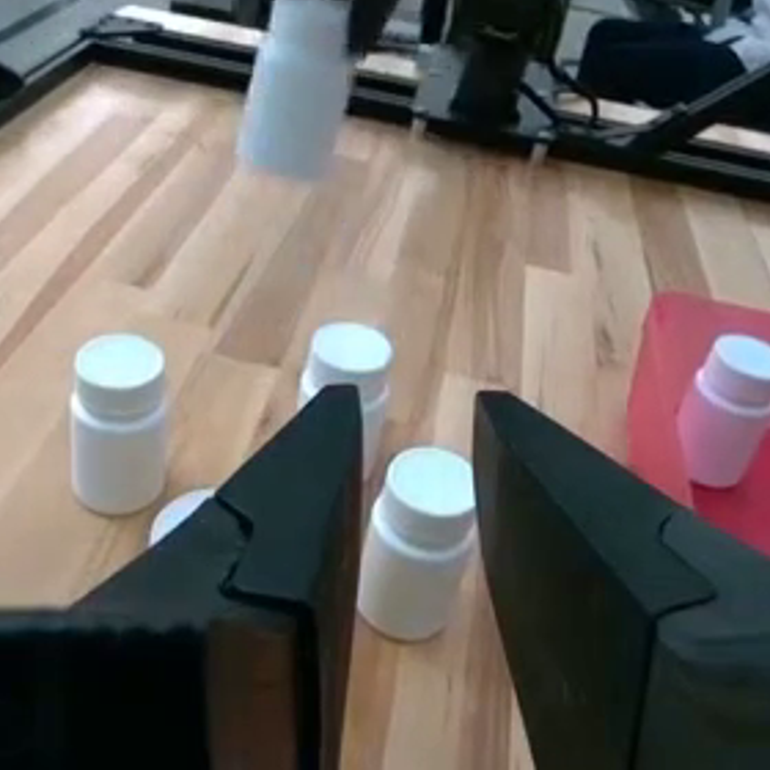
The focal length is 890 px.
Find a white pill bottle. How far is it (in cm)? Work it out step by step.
Position in the image: (295, 83)
Endpoints: (254, 73), (347, 96)
Apparent size = sqrt((347 - 254)^2 + (96 - 73)^2) = 96 px
Real size: about 3.8 cm
Distance = focal length * real size / apparent size = 890 * 3.8 / 96 = 35.2 cm
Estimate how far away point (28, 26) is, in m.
3.210
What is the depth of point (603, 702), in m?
0.072
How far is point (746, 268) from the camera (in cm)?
66.7
